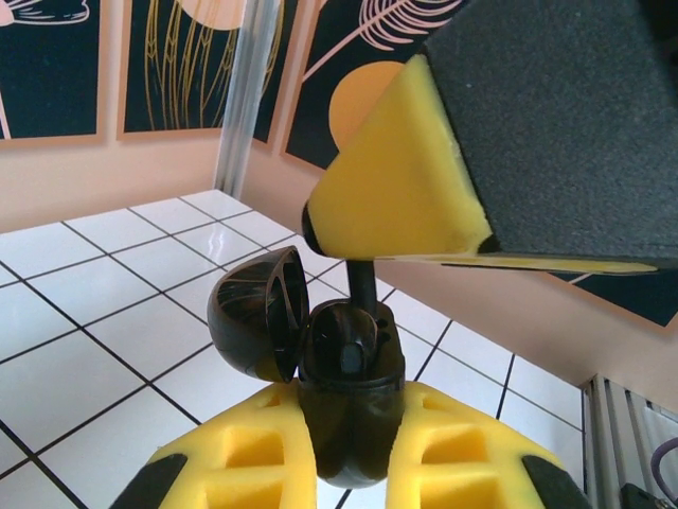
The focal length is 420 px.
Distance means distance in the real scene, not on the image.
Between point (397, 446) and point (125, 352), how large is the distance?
41.2 cm

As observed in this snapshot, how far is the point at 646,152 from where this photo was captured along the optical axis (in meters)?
0.059

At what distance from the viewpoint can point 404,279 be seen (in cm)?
74.0

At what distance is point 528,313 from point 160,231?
0.578 metres

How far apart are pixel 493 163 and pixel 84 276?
52.8 centimetres

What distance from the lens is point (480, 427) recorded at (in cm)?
6.7

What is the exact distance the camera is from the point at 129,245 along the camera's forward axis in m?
0.564

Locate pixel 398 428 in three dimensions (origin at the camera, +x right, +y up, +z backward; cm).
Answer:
(1.0, -2.8, -6.8)

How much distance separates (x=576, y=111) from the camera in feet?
0.202

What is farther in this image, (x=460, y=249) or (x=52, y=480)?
(x=52, y=480)

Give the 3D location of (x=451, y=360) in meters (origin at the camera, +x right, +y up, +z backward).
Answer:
(0.153, -0.137, -0.556)

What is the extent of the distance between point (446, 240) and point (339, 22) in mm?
703

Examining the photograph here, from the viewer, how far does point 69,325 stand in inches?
16.40

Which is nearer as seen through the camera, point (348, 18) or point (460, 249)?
point (460, 249)

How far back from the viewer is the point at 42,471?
0.970 ft

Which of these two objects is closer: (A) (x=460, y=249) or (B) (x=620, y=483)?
(A) (x=460, y=249)

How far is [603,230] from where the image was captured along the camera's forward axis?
6.1 cm

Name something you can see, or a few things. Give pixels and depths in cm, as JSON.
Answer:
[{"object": "glossy black rounded charging case", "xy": [350, 387], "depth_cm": 6.9}]
